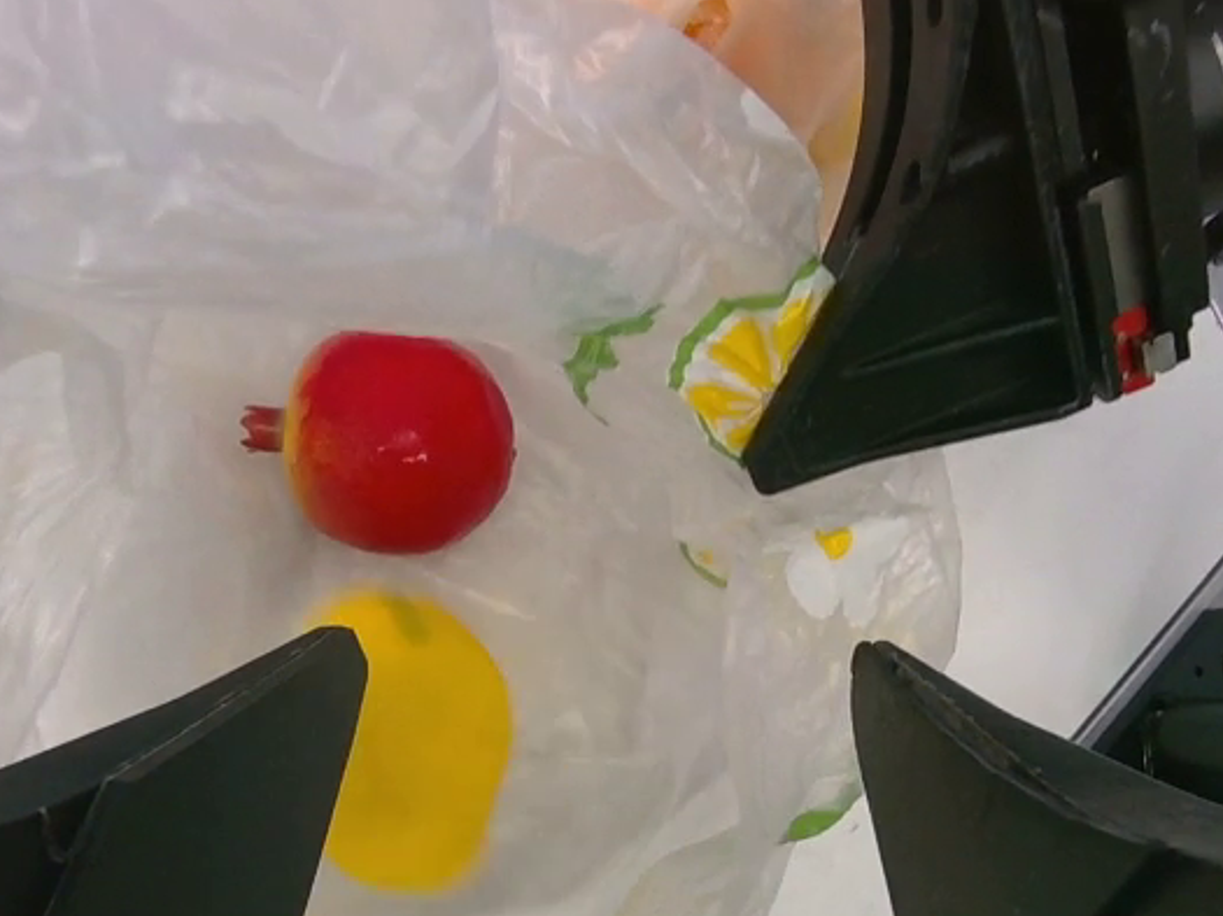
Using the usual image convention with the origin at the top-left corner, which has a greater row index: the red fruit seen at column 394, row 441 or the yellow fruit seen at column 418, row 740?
the yellow fruit
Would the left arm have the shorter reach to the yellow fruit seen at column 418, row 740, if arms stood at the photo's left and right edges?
yes
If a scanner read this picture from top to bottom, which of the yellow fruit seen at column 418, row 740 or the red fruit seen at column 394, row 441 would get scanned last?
the yellow fruit
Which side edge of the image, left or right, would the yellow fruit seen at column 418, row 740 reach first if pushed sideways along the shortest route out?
left
